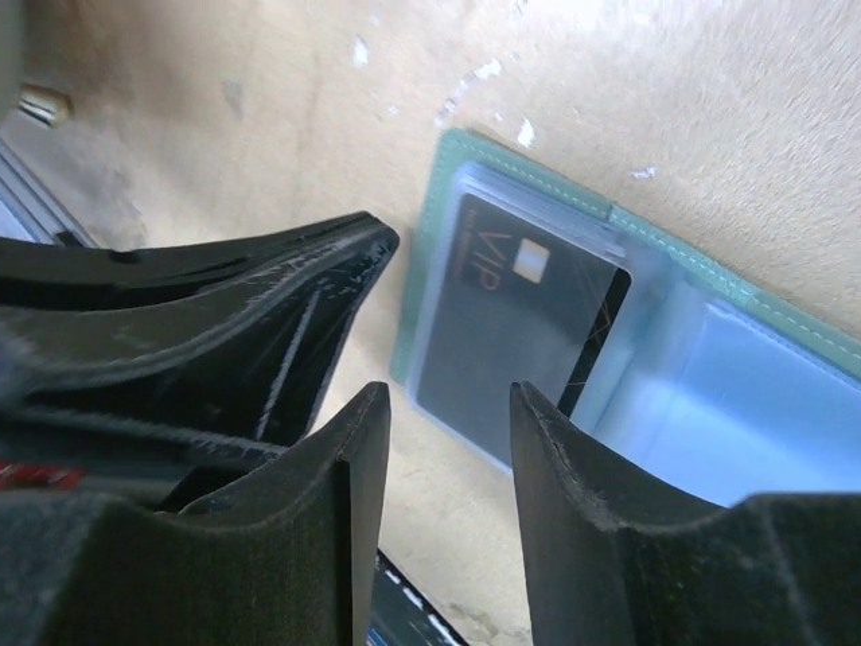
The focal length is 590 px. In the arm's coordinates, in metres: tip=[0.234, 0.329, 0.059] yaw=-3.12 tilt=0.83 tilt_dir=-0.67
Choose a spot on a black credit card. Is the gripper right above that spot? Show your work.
Black credit card: at (533, 292)
Where the gripper would land: (525, 347)
Offset right in the image: about 0.002 m
Offset up in the image: about 0.019 m
Image right, in the arm's axes = (cos(yaw), sin(yaw)) = (cos(-3.12), sin(-3.12)) = (-1.000, -0.022)
Image up, in the arm's axes = (-sin(yaw), cos(yaw)) = (0.022, -1.000)
Move = offset right * image right + offset up * image up = 0.002 * (-1.000, -0.022) + 0.019 * (0.022, -1.000) = (-0.002, -0.019) m
Goal = tip + move = (0.234, 0.329) + (-0.002, -0.019) = (0.232, 0.310) m
Distance to move = sqrt((-0.002)^2 + (-0.019)^2) = 0.019 m
Lined up (within 0.02 m)? 0.019 < 0.02, so yes
